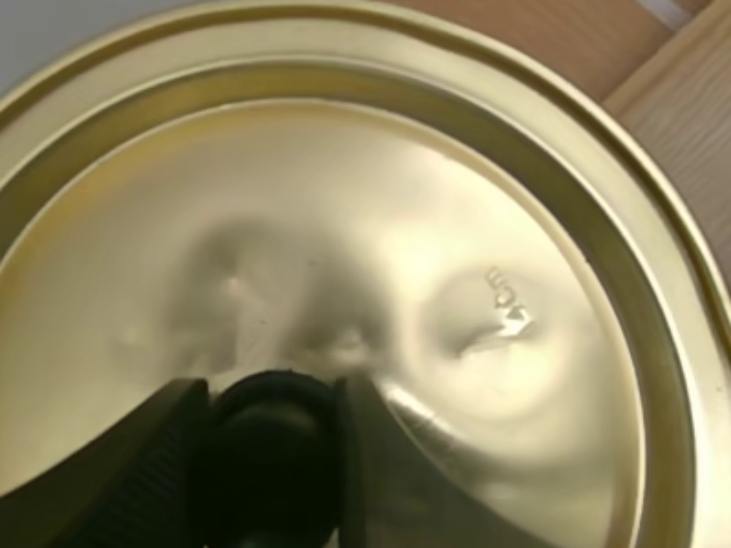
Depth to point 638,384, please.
137 mm
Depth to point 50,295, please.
140 mm
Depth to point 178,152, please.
138 mm
